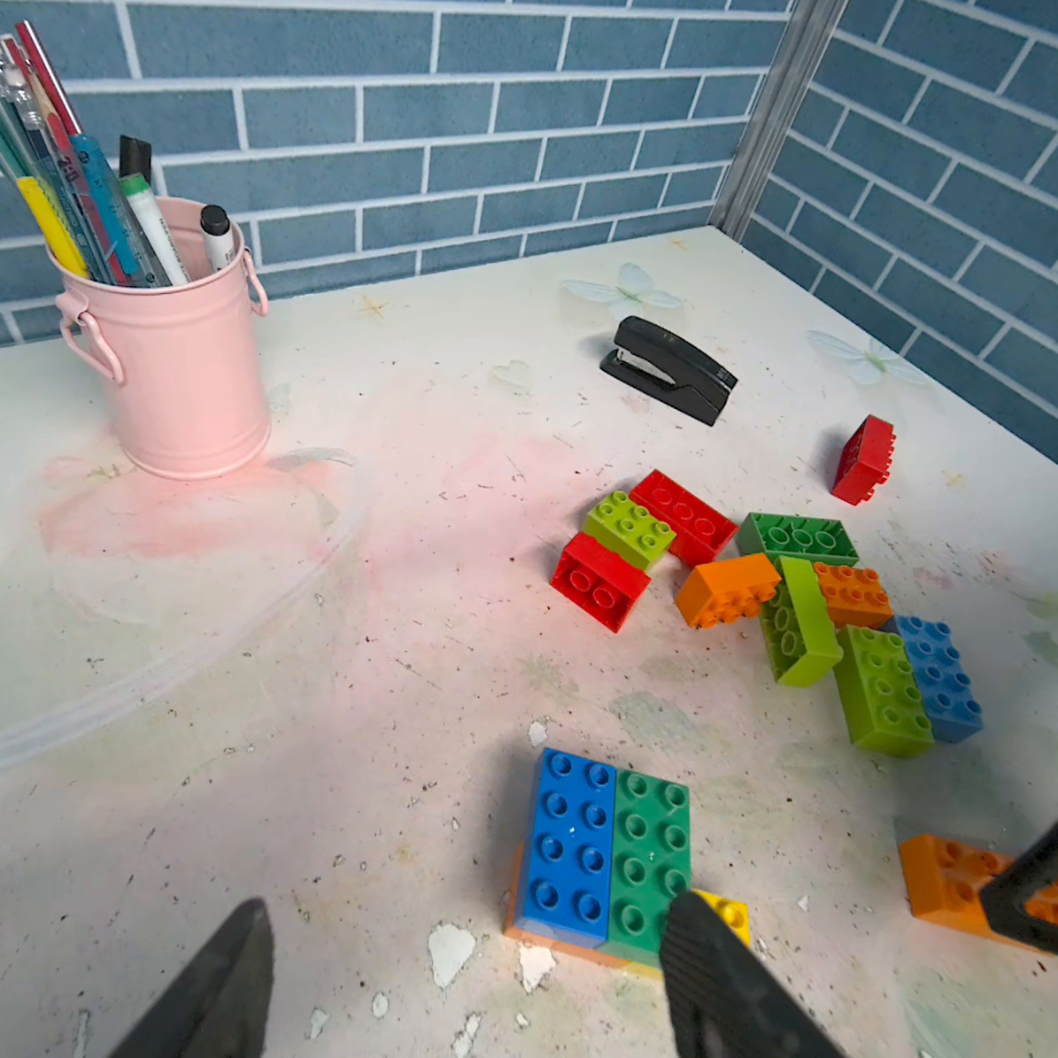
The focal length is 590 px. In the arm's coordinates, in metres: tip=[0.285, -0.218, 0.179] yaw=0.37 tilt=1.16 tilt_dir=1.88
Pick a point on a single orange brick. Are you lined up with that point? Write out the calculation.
Single orange brick: pixel (953, 879)
Spot straight below the gripper: (399, 1011)
Gap right in the image: about 0.241 m
Gap up in the image: about 0.046 m
Image right, in the arm's axes = (cos(yaw), sin(yaw)) = (cos(0.37), sin(0.37)) = (0.932, 0.362)
Image up, in the arm's axes = (-sin(yaw), cos(yaw)) = (-0.362, 0.932)
Move = gap right * image right + gap up * image up = 0.241 * (0.932, 0.362) + 0.046 * (-0.362, 0.932) = (0.208, 0.130) m
Goal = tip + move = (0.285, -0.218) + (0.208, 0.130) = (0.493, -0.088) m
Distance to move = sqrt(0.208^2 + 0.130^2) = 0.245 m
Lined up (within 0.02 m)? 0.245 >= 0.02, so no
